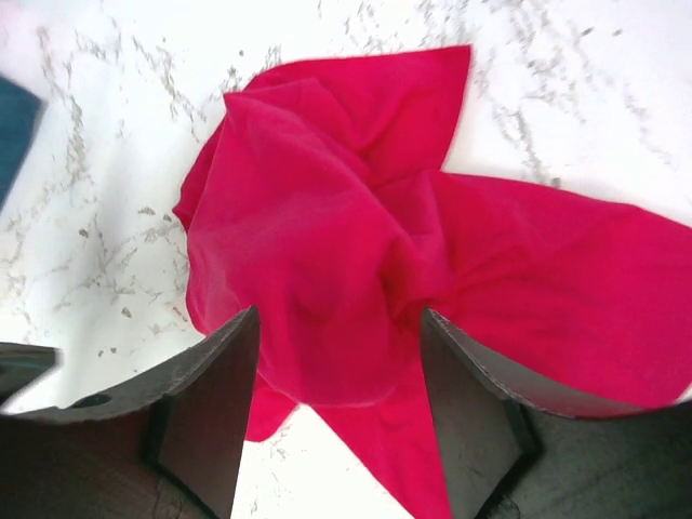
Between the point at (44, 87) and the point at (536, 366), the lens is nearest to the point at (536, 366).
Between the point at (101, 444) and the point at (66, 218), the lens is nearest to the point at (101, 444).
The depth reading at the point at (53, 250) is 38cm.
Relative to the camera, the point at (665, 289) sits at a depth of 33cm.
